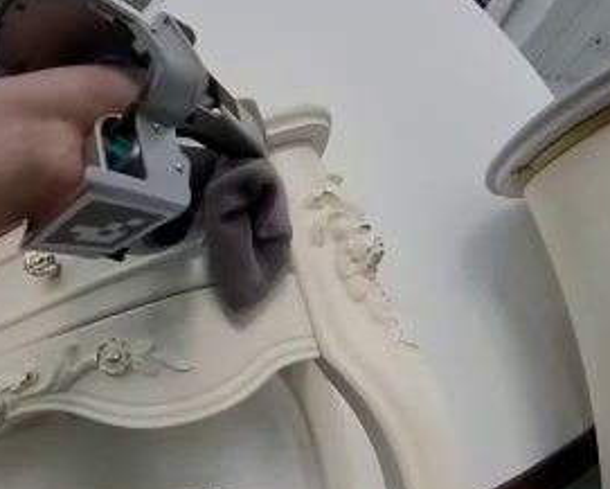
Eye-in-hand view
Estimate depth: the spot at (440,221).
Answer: 33.8 inches
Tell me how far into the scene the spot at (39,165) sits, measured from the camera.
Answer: 4.4 inches
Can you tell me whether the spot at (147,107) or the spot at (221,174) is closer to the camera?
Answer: the spot at (147,107)
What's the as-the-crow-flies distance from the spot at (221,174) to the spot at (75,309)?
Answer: 6.2 inches
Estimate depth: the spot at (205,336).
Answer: 9.1 inches
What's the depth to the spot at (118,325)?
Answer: 8.8 inches
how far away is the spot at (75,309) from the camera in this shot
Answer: 9.0 inches
